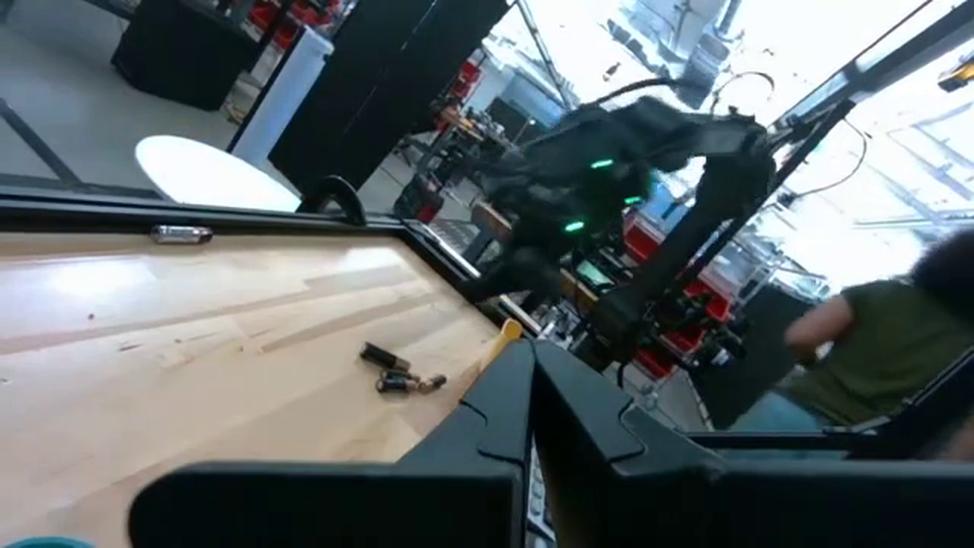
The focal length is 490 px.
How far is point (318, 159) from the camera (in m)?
2.887
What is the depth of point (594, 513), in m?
0.065
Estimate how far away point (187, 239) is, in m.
0.413
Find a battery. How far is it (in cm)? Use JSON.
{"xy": [171, 235], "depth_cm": 39.8}
